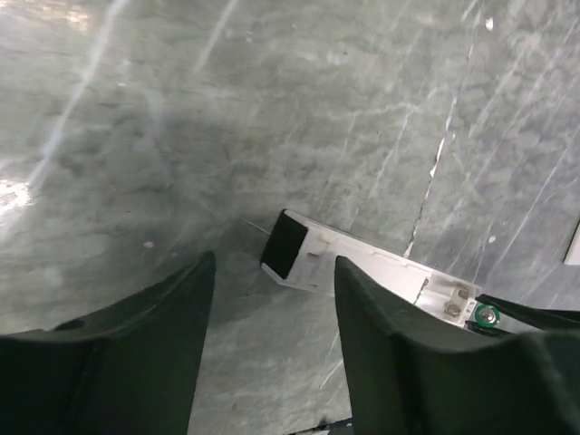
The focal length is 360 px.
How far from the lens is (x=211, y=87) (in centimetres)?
13.3

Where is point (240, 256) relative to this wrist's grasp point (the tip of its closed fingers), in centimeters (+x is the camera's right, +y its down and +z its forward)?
(-1.6, -0.1, 1.2)

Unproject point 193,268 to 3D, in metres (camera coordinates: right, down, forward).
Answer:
(-0.033, 0.017, 0.122)

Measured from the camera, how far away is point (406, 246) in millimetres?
213

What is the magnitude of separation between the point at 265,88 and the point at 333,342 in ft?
0.475

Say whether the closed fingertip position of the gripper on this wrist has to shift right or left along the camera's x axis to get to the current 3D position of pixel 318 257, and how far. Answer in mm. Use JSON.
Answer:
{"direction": "right", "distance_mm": 19}

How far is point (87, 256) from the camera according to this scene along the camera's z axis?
13.0 cm

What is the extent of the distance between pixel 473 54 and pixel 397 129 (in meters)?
0.064

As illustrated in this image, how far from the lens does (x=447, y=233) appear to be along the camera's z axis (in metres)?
0.229

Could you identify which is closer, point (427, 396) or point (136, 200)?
point (427, 396)

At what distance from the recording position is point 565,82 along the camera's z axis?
0.243m

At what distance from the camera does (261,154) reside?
15.1cm

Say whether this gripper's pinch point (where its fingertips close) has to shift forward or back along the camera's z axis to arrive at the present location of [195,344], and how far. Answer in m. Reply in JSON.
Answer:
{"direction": "back", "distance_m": 0.031}

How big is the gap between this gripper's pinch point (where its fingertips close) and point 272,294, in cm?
3.3

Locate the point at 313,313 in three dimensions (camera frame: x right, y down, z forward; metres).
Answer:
(0.013, 0.051, 0.193)

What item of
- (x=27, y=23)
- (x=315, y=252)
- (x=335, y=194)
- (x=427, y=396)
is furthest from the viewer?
(x=335, y=194)

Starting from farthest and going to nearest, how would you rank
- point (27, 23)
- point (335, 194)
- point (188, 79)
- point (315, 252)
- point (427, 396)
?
point (335, 194) > point (315, 252) > point (188, 79) > point (27, 23) > point (427, 396)

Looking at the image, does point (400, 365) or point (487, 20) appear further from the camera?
point (487, 20)

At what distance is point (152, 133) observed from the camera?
128 mm

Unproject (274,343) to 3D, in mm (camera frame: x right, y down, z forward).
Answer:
(-8, 65, 186)

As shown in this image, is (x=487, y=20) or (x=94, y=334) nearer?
(x=94, y=334)

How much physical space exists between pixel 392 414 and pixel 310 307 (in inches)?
4.74

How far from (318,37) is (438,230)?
139mm

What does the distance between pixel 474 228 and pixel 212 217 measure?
0.184 meters

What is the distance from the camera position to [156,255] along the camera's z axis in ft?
0.466

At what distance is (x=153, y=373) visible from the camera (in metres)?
0.083
